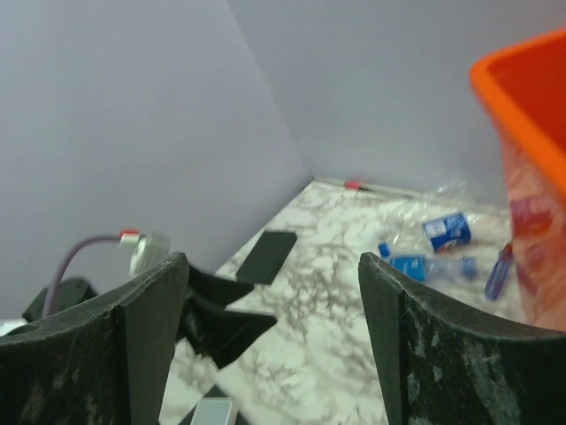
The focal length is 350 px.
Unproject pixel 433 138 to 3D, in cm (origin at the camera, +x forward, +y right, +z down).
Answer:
(71.7, 30.8, -15.9)

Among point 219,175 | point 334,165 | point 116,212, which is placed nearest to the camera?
point 116,212

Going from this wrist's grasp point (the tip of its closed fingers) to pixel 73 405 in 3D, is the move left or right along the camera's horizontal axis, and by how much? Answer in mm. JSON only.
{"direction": "left", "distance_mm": 38}

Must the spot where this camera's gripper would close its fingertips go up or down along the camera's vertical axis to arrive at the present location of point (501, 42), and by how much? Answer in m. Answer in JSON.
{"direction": "up", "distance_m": 0.280}

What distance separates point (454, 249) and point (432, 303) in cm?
65.6

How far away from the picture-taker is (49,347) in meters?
0.063

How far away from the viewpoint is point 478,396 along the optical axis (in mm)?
59

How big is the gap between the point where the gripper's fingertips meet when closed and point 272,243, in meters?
0.739

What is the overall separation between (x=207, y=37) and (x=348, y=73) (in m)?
0.357

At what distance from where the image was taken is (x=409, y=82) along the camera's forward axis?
0.671 m

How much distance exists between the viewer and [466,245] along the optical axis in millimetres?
668

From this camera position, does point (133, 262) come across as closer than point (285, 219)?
Yes

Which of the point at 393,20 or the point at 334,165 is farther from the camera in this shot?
the point at 334,165

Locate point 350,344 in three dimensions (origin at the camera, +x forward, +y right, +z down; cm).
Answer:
(61.0, 11.5, 22.9)

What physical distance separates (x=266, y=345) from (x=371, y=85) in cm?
58.1

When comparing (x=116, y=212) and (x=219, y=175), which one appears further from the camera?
(x=219, y=175)

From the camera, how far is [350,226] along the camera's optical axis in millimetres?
854

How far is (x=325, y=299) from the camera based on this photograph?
2.333 ft

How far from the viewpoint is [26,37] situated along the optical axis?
2.051ft

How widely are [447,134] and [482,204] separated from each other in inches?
6.57

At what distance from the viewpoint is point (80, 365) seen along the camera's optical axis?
7.2 cm

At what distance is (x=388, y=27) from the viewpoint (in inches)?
24.64

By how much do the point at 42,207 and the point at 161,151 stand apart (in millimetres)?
271

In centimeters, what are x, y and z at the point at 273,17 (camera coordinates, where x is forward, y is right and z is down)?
(79.7, -2.8, -45.8)

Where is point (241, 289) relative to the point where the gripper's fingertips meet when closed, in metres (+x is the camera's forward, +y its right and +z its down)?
(0.345, -0.057, 0.086)

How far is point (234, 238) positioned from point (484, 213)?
634 millimetres

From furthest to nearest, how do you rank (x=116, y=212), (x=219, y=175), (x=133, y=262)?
(x=219, y=175)
(x=116, y=212)
(x=133, y=262)
